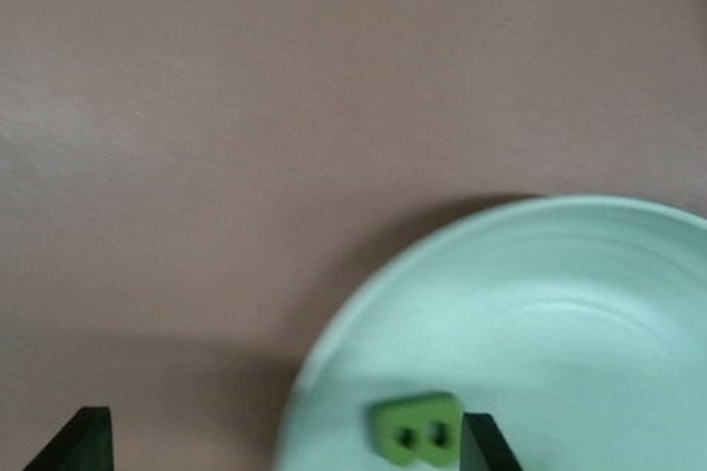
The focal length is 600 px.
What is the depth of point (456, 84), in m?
0.22
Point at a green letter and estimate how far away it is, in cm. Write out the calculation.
Location: (417, 430)
Opposite edges: (416, 396), (416, 464)
Apparent span = 464 − 396 = 68 px
Actual span ≈ 2.5 cm
Depth = focal length × actual span ÷ apparent span = 600 × 2.5 ÷ 68 = 22.1 cm
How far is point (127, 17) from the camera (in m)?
0.21
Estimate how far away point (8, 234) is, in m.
0.22
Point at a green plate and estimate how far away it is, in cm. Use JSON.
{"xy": [626, 347], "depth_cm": 21.6}
